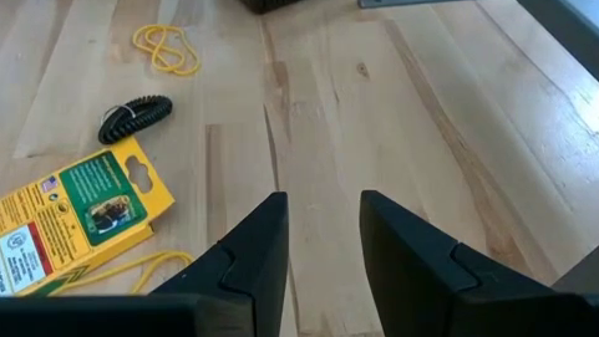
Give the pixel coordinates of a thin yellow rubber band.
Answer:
(128, 266)

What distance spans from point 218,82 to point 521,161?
8.88 inches

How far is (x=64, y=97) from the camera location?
305mm

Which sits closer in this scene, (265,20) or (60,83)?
(60,83)

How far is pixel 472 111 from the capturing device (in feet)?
0.984

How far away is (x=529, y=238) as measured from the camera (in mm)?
237

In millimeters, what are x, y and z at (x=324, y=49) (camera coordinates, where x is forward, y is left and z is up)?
(345, -21, 103)

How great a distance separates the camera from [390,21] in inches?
14.59

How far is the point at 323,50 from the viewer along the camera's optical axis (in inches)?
13.53

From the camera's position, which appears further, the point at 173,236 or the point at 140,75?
the point at 140,75

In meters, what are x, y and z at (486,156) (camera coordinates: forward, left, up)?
(0.273, -0.125, 0.009)

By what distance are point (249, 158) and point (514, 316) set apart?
0.232 meters

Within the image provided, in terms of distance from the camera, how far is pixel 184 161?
26.9 centimetres

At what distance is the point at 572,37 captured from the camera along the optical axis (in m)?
0.143

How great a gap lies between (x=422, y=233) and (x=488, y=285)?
20 mm

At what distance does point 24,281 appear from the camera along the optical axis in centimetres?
20.7

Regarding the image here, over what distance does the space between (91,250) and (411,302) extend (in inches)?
7.68

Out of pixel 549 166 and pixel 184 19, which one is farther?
pixel 184 19
